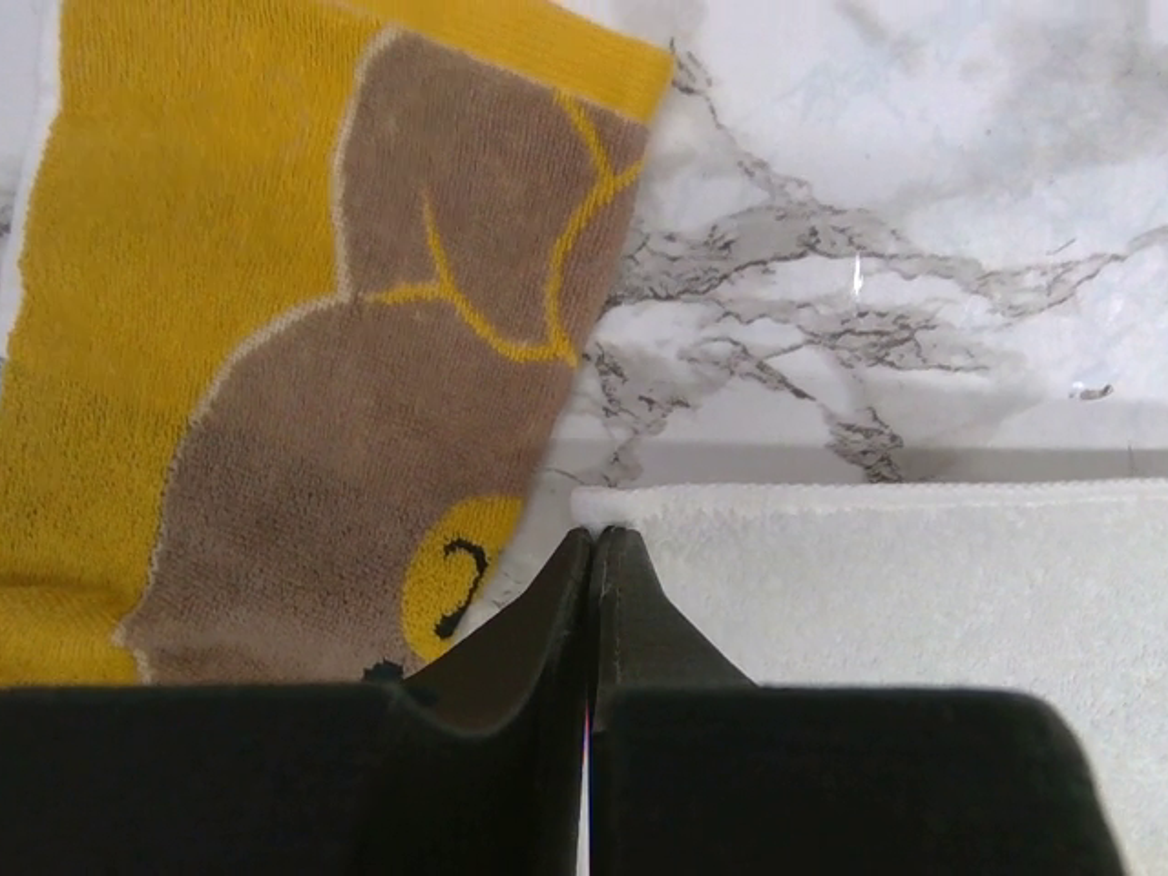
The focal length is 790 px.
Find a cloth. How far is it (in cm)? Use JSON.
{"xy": [325, 208], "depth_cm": 17.6}
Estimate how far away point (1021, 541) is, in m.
0.204
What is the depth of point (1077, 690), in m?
0.213
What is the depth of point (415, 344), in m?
0.184
